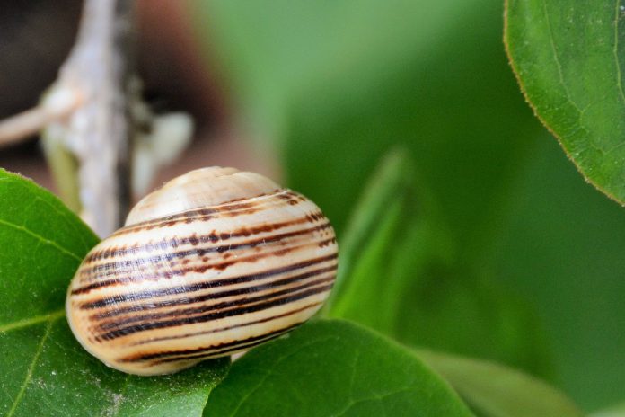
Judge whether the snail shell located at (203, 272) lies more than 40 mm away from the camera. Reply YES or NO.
YES.

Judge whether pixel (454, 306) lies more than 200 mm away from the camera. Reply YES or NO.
NO.

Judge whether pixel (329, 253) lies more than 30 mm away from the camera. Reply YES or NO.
YES.

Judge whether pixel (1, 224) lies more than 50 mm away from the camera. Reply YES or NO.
YES.

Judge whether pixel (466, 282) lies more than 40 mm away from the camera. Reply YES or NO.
YES.

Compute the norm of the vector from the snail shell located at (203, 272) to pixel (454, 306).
38 mm.

